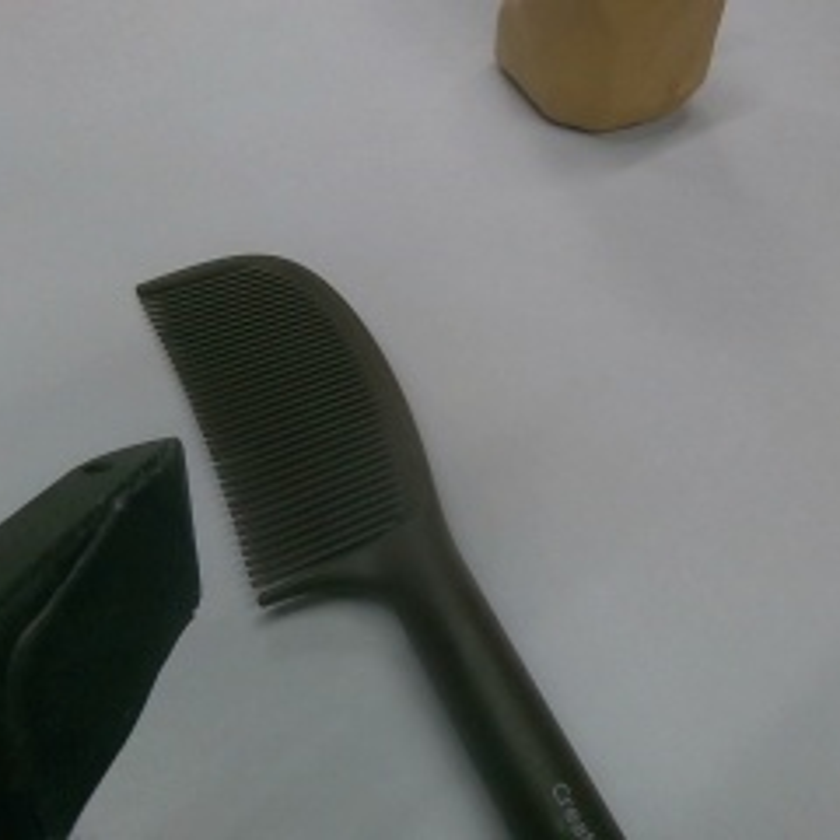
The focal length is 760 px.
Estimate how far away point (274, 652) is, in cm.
16.6
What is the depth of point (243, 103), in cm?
26.9
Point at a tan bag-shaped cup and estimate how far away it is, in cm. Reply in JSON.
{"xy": [603, 61], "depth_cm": 26.7}
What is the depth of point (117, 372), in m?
0.198
